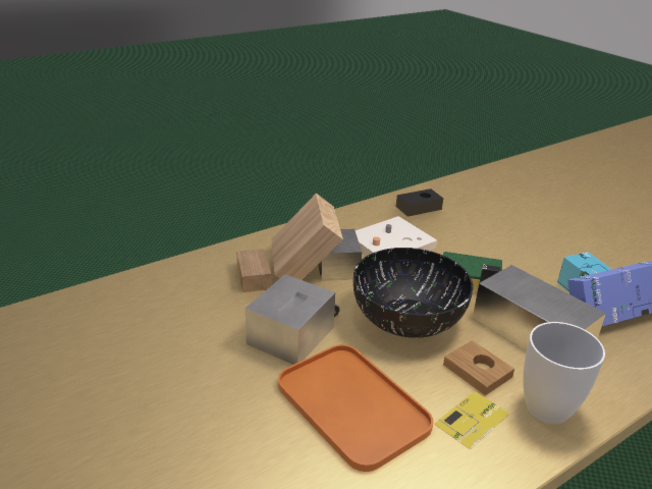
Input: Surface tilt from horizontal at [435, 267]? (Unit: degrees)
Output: 78 degrees
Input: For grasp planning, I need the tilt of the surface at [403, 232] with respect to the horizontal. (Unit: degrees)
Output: 1 degree
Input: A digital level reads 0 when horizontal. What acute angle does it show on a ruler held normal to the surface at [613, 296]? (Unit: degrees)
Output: 30 degrees
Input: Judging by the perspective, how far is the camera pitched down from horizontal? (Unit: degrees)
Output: 31 degrees
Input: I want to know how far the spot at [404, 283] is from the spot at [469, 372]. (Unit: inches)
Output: 8.0 inches
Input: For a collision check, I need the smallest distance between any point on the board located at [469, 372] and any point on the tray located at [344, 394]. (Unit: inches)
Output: 3.5 inches
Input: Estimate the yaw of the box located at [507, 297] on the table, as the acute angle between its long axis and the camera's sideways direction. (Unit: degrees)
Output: 49 degrees
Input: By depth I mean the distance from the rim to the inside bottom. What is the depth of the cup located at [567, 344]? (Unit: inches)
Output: 3.9 inches
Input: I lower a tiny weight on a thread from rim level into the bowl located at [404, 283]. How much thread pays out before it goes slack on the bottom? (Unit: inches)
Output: 2.8 inches
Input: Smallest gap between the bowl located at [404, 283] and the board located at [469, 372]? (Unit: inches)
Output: 1.2 inches
